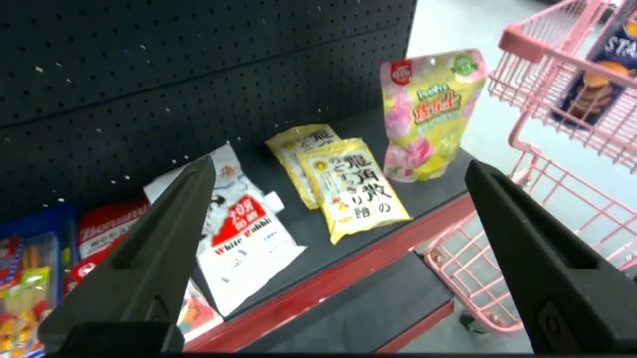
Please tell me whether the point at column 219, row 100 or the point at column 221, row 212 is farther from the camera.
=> The point at column 219, row 100 lies farther out.
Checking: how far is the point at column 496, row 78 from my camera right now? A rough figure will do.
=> Looks like 54 cm.
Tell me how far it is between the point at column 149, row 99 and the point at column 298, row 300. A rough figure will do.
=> About 36 cm, straight-line.
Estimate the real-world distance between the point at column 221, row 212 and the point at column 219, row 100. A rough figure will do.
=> 20 cm or so.
